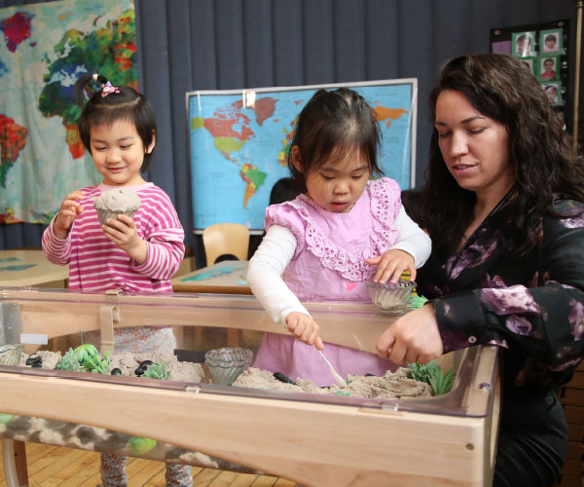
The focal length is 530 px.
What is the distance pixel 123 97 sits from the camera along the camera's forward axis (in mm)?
1565

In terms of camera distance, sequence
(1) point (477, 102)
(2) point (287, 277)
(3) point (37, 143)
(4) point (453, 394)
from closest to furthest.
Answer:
(4) point (453, 394) < (1) point (477, 102) < (2) point (287, 277) < (3) point (37, 143)

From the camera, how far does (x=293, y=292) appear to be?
1.18 m

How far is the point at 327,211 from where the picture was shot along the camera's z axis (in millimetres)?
1314

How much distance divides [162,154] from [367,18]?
5.94 ft

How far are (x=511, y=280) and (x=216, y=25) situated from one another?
11.4 ft

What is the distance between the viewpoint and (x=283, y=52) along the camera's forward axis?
3.80m

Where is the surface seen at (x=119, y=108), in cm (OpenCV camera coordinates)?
(-50, -39, 154)

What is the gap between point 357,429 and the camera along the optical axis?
0.61m

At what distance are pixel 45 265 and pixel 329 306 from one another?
2.53m

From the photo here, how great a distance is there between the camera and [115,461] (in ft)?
4.76

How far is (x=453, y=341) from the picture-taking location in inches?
31.7

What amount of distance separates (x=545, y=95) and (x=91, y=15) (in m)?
4.04

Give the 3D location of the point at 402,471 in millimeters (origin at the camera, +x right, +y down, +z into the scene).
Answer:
(126, 260, 601)

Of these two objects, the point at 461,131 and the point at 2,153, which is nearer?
the point at 461,131

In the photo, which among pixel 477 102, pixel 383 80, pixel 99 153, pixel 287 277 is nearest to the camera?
pixel 477 102

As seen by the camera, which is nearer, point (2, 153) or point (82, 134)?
point (82, 134)

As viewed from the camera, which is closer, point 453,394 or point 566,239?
point 453,394

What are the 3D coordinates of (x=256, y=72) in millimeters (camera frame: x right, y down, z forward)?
(-261, -1257, 3889)

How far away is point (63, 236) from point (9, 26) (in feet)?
12.5

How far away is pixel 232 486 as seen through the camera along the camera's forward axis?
6.63 ft

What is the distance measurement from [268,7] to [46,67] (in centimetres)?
196

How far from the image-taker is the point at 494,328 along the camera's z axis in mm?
810
